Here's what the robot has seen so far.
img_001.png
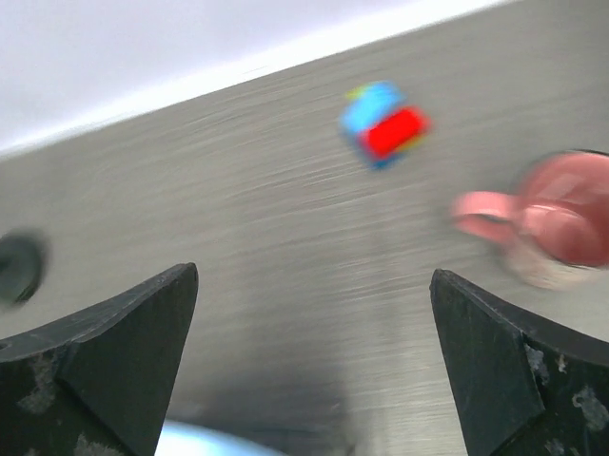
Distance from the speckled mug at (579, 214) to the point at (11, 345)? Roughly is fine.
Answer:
0.32 m.
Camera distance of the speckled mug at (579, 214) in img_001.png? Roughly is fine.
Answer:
0.28 m.
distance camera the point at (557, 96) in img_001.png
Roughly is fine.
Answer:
0.41 m.
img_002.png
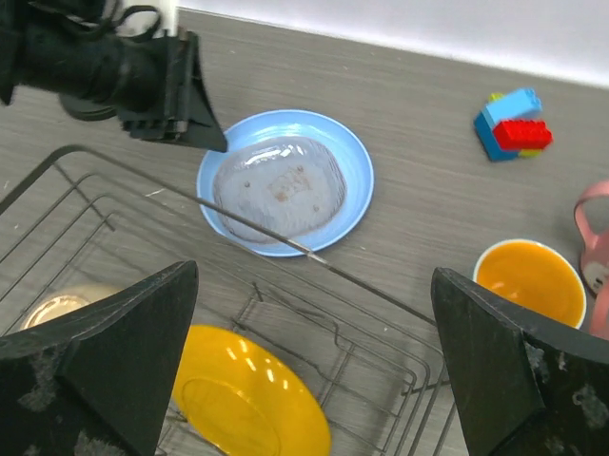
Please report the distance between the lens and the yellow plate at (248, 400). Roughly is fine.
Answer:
0.27 m.
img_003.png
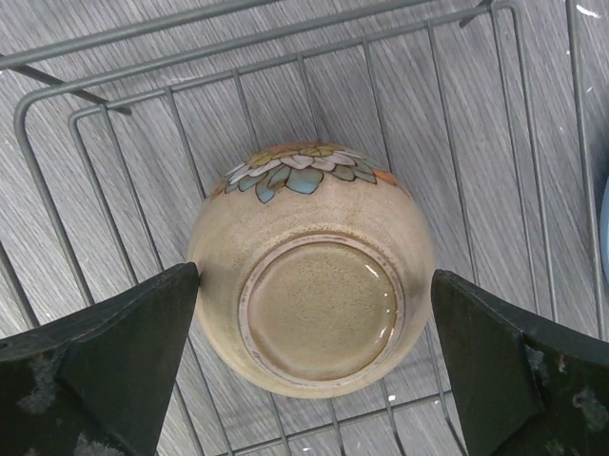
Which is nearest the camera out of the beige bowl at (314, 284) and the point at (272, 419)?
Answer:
The beige bowl at (314, 284).
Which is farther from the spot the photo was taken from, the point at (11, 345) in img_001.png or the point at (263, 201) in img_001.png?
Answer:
The point at (263, 201) in img_001.png.
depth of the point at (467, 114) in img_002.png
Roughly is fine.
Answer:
0.54 m.
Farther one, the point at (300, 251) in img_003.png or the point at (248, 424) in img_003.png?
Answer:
The point at (248, 424) in img_003.png.
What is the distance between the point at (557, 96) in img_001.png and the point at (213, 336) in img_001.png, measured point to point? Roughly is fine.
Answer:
0.45 m.
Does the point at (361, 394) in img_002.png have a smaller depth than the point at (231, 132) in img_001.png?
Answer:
Yes.
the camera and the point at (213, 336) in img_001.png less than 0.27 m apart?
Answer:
No.
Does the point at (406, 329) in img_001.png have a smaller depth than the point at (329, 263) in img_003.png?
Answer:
No.
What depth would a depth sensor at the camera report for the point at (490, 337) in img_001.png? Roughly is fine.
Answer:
0.10 m.
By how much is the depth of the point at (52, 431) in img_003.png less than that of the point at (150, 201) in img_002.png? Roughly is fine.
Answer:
0.41 m.
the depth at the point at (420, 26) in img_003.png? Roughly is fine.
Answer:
0.20 m.
